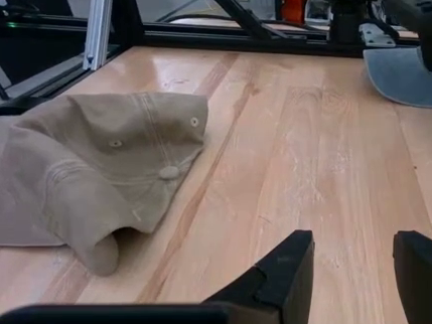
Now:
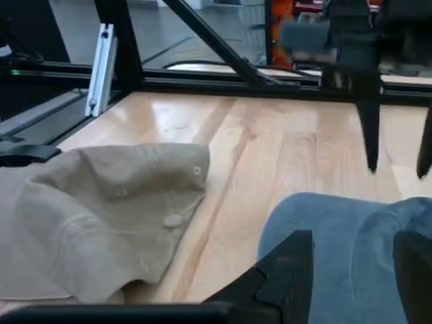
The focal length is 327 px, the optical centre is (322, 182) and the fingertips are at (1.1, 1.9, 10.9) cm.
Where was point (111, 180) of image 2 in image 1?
[104, 129]
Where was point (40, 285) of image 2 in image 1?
[33, 232]
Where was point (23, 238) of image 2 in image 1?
[12, 184]
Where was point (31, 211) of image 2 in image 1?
[18, 156]
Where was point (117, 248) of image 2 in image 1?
[105, 194]
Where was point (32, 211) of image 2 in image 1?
[19, 156]
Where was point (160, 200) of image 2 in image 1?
[156, 152]
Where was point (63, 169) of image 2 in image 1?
[52, 116]
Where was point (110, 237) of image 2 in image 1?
[99, 184]
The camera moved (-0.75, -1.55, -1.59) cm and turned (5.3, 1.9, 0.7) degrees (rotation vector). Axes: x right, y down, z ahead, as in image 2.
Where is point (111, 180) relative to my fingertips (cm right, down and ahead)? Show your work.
Match in image 1: (104, 129)
Lens distortion: small
With the camera's turn undone = (104, 129) rotated by (-5.3, -1.9, -0.7) degrees = (90, 162)
Disparity in x = 90 - 111 = -21 px
Pixels from centre = 90 - 322 = -232 px
Depth = (focal length * move right - pixels from centre * move ahead) / disparity = (327 * (-0.75) - (-232) * (-1.59)) / (-21) = (-245.25 - 368.88) / (-21) = -614.13 / (-21) = 29.2 cm
Right of the camera ~ -19.1 cm
Down from the camera ~ -0.2 cm
From the fingertips = (right, down, depth) - fingertips = (-19.1, -0.2, 29.2) - (1.1, 1.9, 10.9) = (-20.2, -2.1, 18.3) cm
If I closed now, would that point be between the fingertips? no
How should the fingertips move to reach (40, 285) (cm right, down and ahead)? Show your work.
Match in image 1: (33, 232)
Lens distortion: small
With the camera's turn undone = (33, 232) rotated by (-5.3, -1.9, -0.7) degrees = (8, 269)
Disparity in x = 8 - 40 = -32 px
Pixels from centre = 8 - 322 = -314 px
Depth = (focal length * move right - pixels from centre * move ahead) / disparity = (327 * (-0.75) - (-314) * (-1.59)) / (-32) = (-245.25 - 499.26) / (-32) = -744.51 / (-32) = 23.3 cm
Right of the camera ~ -20.4 cm
Down from the camera ~ 7.4 cm
From the fingertips = (right, down, depth) - fingertips = (-20.4, 7.4, 23.3) - (1.1, 1.9, 10.9) = (-21.5, 5.5, 12.4) cm
If I closed now, would that point be between the fingertips? no
